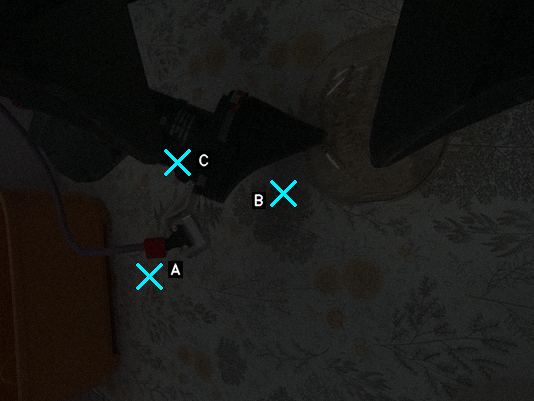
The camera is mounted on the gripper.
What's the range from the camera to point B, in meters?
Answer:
0.44 metres
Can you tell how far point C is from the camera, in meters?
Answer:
0.36 metres
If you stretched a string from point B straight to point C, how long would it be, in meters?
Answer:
0.13 metres
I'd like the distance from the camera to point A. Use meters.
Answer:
0.62 metres
